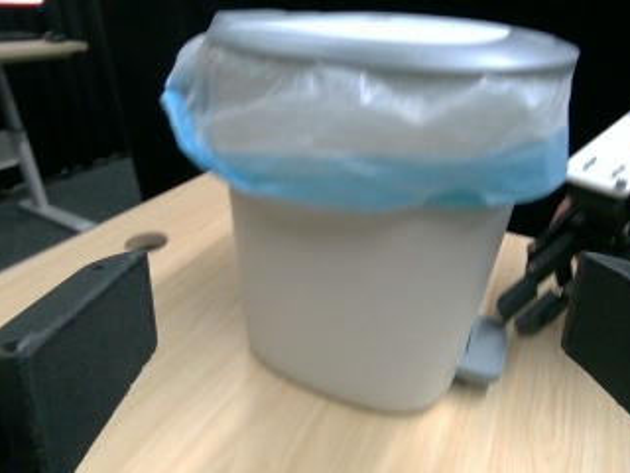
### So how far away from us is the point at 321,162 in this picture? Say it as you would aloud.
Eight inches.

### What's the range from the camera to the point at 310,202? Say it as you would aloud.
Eight inches.

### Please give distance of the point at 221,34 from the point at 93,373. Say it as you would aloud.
Eight inches.

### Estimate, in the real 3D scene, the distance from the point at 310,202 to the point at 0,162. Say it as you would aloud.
Eighty-one inches.

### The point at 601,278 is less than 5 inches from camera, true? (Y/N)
Y.

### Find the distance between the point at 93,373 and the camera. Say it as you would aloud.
Three inches.

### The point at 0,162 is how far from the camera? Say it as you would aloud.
Seventy inches.

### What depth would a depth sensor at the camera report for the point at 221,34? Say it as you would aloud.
Nine inches.

